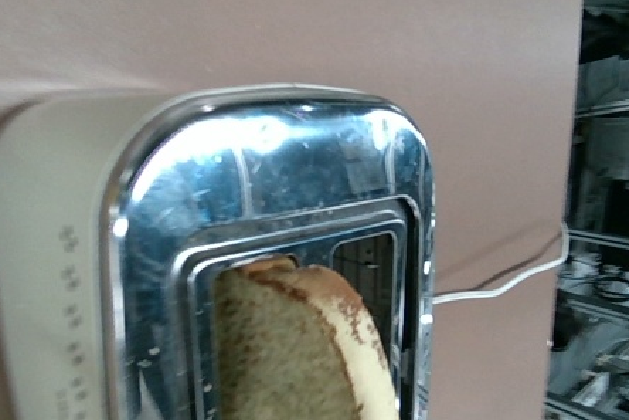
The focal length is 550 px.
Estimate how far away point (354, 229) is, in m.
0.212
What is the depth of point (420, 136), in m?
0.228
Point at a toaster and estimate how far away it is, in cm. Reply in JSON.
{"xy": [61, 284], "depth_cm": 18.6}
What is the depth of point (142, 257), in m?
0.156
